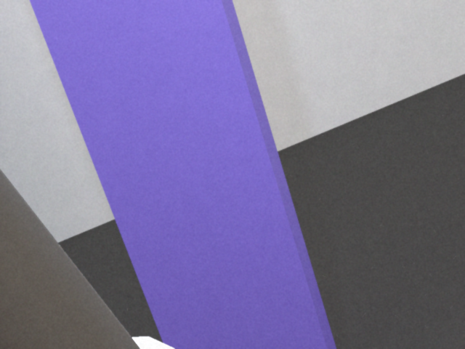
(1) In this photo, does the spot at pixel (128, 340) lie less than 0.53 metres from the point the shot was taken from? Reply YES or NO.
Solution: YES.
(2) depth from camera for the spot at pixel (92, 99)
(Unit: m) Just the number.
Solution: 1.33
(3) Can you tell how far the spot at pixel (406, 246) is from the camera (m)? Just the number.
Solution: 2.05
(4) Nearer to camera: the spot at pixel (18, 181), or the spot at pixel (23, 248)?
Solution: spot at pixel (23, 248)
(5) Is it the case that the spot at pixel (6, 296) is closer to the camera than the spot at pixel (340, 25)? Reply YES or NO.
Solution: YES.
